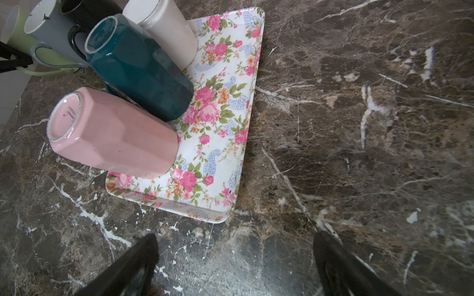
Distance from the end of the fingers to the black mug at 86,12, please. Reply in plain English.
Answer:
The gap from the gripper tips to the black mug at 86,12 is around 0.408 m.
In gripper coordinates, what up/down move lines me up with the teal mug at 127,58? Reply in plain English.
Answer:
The up/down offset of the teal mug at 127,58 from the tool axis, in the gripper's own frame, is 0.087 m up.
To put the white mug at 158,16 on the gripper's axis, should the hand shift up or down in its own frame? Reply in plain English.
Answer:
In the end effector's frame, pointing straight at the white mug at 158,16 requires the gripper to move up.
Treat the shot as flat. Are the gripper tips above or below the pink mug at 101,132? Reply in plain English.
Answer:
The gripper tips appear below the pink mug at 101,132 in the shot.
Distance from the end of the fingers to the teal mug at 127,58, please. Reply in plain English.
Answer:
The gap from the gripper tips to the teal mug at 127,58 is around 0.196 m.
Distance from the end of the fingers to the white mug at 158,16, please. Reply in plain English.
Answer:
The gap from the gripper tips to the white mug at 158,16 is around 0.263 m.
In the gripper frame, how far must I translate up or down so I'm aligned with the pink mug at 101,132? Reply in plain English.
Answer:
The TCP, moving up or down in gripper coordinates to center on the pink mug at 101,132, needs to go 0.030 m up.
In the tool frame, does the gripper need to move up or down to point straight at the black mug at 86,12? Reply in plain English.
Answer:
In the gripper's own frame, pointing straight at the black mug at 86,12 requires the gripper to move up.
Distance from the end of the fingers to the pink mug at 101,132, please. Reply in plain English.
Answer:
The gap from the gripper tips to the pink mug at 101,132 is around 0.153 m.
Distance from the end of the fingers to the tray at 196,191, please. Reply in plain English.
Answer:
The gap from the gripper tips to the tray at 196,191 is around 0.132 m.
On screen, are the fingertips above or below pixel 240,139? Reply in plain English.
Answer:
In the photo, the fingertips are below pixel 240,139.
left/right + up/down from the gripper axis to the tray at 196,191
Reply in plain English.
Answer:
To center the tray at 196,191 on the tool axis, the gripper moves 0.050 m left and 0.059 m down.
